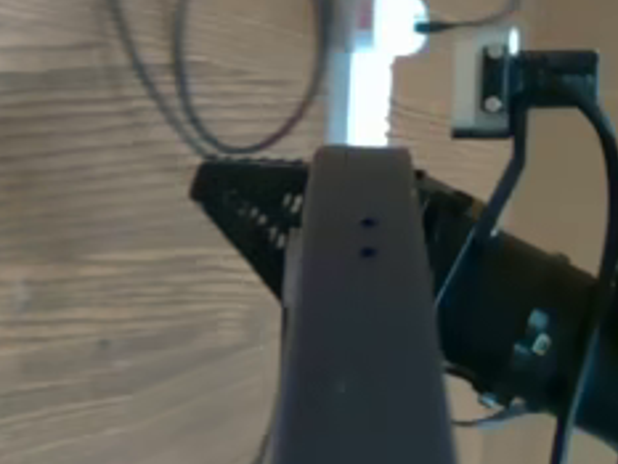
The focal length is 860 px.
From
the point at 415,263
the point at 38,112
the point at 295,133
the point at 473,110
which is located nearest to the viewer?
the point at 415,263

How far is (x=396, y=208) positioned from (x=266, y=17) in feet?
1.72

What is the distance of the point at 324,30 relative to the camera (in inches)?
26.90

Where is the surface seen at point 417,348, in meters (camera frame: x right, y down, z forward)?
(0.011, 0.012, 0.090)

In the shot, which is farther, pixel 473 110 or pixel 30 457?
pixel 30 457

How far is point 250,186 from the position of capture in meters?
0.33

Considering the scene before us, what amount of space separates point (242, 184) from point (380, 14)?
1.186ft

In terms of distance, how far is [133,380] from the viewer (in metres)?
0.54

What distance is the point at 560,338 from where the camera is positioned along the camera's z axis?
0.32 m

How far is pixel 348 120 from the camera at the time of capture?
686mm

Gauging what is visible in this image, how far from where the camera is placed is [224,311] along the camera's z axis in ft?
2.01

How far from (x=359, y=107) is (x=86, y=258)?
280 mm

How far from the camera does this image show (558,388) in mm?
318

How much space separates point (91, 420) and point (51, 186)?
0.473 feet

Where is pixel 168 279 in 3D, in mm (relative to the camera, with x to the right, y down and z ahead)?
(-91, 32, 559)

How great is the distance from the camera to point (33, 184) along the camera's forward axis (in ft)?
1.51

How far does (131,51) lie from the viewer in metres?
0.51

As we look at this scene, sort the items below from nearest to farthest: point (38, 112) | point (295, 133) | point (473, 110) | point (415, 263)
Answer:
1. point (415, 263)
2. point (473, 110)
3. point (38, 112)
4. point (295, 133)

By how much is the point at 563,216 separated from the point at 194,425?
60.6 cm

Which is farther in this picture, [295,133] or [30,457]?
[295,133]

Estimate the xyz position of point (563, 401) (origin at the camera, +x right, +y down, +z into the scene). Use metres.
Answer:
(0.095, 0.064, 0.319)

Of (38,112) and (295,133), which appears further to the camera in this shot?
(295,133)

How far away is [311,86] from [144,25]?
0.612 ft
